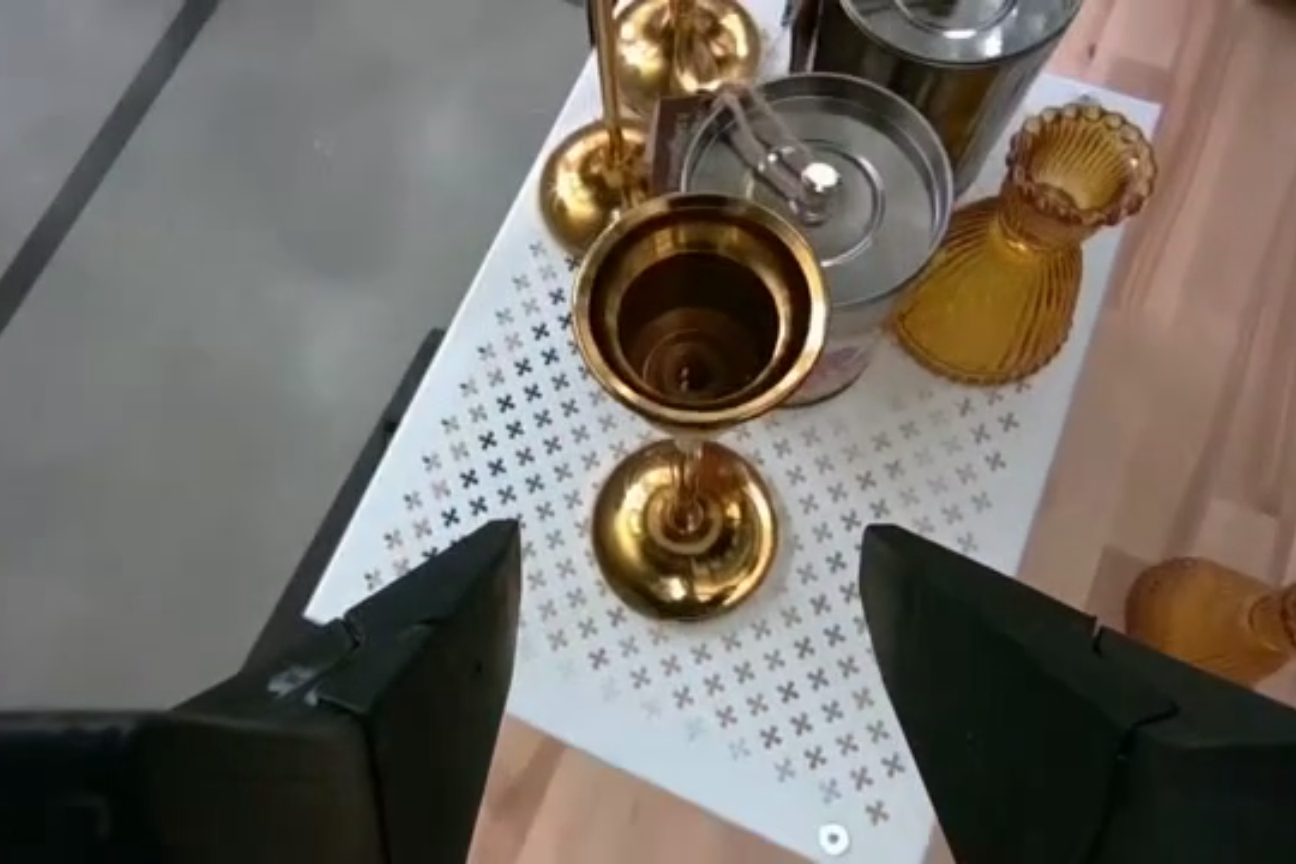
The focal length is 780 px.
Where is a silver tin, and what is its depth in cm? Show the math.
Pixel: (822, 147)
Endpoints: (770, 83), (885, 316)
Size in the image = √((885 - 770)² + (316 - 83)²) = 260 px
Actual size ≈ 7.8 cm
Depth = focal length × actual size / size in the image = 780 × 7.8 / 260 = 23.4 cm
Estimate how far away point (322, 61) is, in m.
1.557
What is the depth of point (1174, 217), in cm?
46.2
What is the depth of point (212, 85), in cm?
156.8
